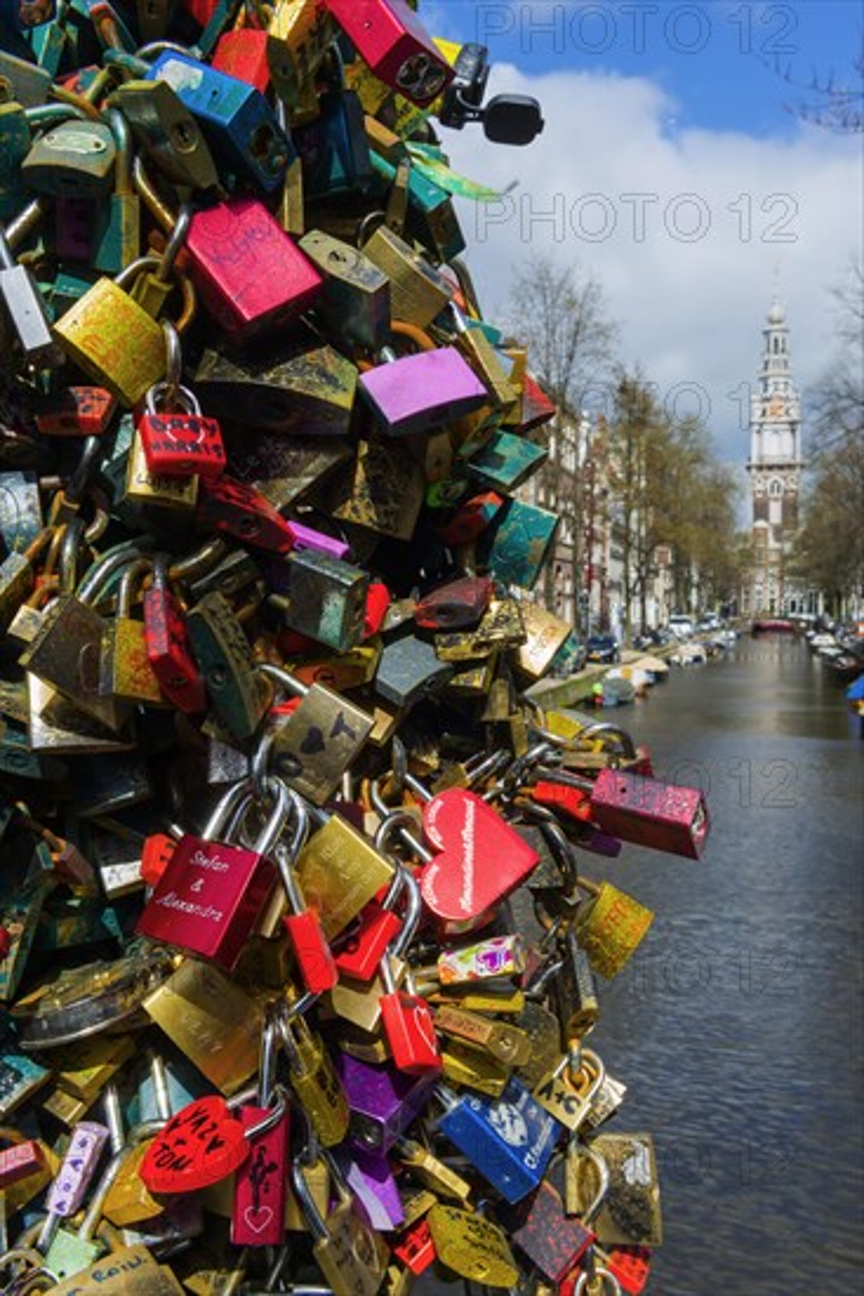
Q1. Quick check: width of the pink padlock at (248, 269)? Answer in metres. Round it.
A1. Close to 0.05 metres.

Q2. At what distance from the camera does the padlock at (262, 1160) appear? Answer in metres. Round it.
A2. About 0.74 metres.

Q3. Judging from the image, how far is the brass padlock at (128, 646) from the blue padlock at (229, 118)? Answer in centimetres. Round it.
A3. Best guess: 20 centimetres.

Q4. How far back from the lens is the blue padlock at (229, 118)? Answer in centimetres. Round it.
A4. Depth: 75 centimetres.

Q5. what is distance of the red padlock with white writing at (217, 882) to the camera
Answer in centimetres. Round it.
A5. 72 centimetres or so.

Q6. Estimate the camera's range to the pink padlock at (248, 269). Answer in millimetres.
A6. The camera is 759 millimetres from the pink padlock at (248, 269).

